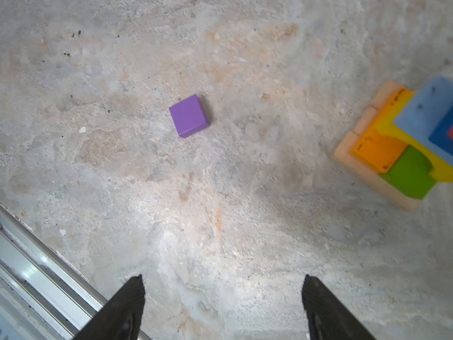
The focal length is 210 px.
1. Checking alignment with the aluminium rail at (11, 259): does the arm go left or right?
left
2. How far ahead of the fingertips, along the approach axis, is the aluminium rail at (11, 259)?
roughly 122 millimeters
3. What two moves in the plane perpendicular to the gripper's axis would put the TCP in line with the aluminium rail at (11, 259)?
248 millimeters to the left, then 117 millimeters down
